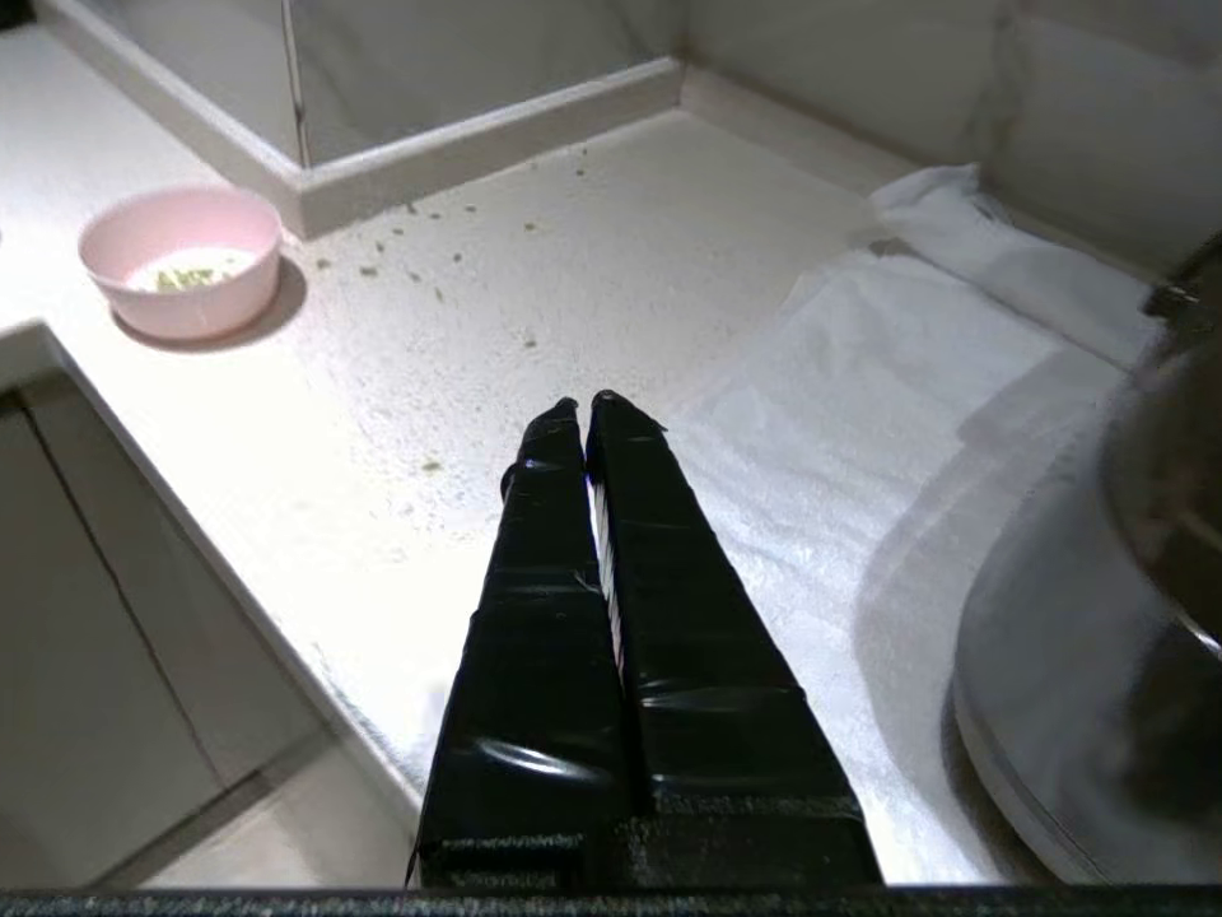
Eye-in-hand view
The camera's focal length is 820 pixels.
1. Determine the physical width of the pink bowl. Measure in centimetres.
12.0
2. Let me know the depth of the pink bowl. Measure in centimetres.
55.4
